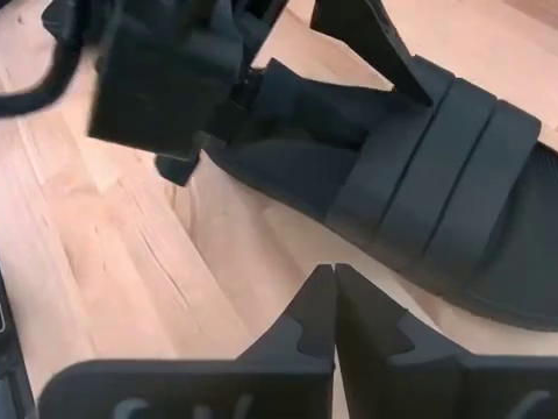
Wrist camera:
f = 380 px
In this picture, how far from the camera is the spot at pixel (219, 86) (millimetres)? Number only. 114
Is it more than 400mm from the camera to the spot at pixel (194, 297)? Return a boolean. False
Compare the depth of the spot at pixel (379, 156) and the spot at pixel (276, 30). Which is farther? spot at pixel (276, 30)
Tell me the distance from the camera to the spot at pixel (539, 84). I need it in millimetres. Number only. 244
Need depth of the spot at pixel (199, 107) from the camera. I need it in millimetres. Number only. 118
